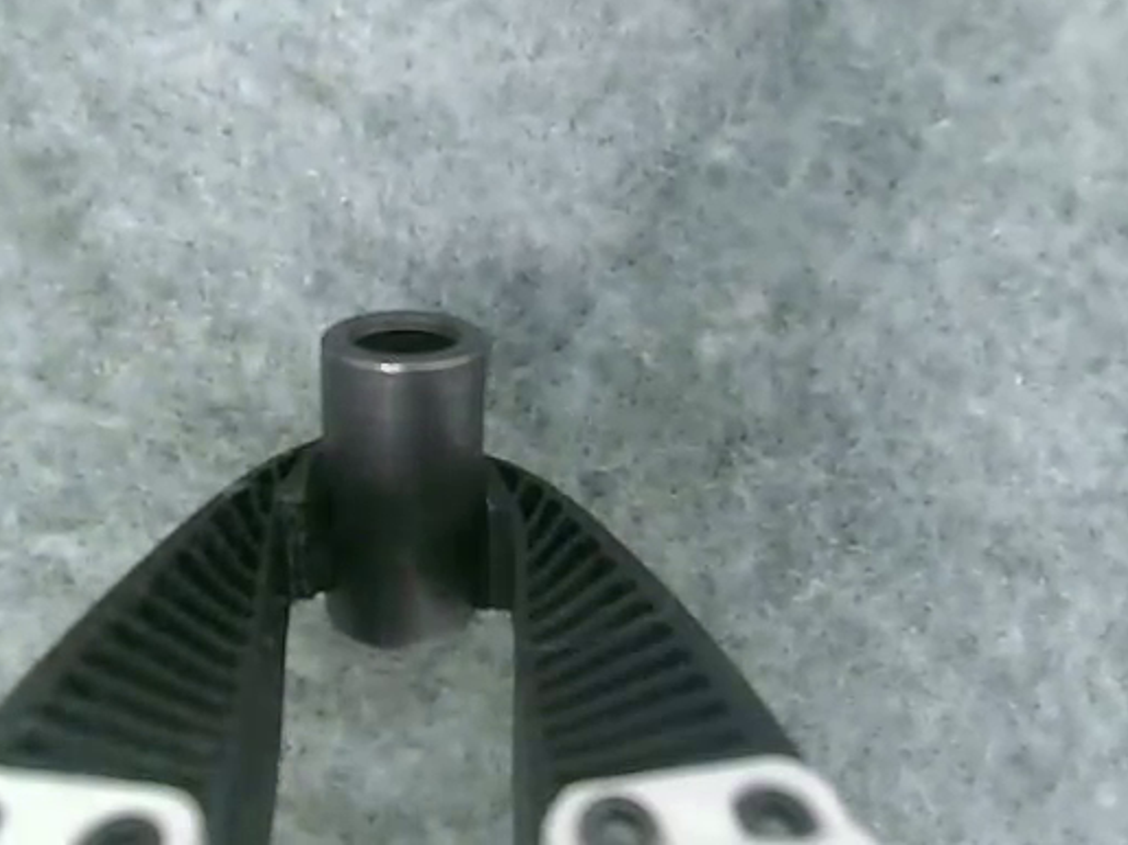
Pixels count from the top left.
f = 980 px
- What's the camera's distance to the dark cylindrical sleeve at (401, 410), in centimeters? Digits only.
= 10.8
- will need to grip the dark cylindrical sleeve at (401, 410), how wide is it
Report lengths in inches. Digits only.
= 0.8
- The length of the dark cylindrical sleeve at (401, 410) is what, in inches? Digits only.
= 1.5
